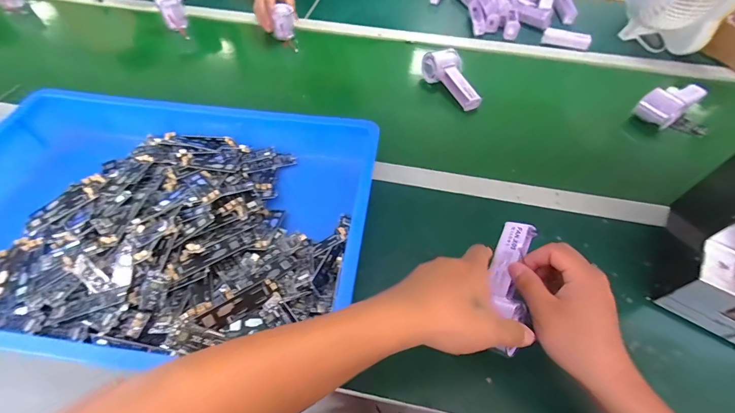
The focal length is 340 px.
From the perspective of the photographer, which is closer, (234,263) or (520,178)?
(234,263)

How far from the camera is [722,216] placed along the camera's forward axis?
460 millimetres

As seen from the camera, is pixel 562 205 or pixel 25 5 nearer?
pixel 562 205

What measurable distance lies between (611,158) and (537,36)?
436 mm

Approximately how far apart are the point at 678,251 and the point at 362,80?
88.9cm

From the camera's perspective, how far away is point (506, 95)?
1025 millimetres

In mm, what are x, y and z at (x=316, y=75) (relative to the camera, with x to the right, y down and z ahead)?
(-174, -447, 1156)

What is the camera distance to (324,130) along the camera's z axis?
502 millimetres

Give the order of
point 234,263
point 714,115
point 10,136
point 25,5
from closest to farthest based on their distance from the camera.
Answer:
point 234,263
point 10,136
point 714,115
point 25,5

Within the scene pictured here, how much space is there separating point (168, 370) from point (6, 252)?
1.331ft

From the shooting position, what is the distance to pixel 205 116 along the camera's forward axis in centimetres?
54.3

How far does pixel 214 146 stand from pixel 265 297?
0.966 ft

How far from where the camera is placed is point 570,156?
3.512 ft

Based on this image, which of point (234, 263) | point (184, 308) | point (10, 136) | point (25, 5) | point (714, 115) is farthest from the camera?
point (25, 5)

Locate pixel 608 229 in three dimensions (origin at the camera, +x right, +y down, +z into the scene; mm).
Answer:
(352, 34, 494)

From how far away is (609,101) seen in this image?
0.826 meters

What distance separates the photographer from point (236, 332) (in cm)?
35.7

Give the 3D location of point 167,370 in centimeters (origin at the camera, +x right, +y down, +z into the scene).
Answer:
(-12.9, 10.6, 21.8)

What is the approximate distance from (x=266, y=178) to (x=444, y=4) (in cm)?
75.0

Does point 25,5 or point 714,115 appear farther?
point 25,5

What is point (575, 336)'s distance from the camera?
30.2 centimetres

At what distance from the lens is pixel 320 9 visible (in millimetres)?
1025

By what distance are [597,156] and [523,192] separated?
2.140 ft
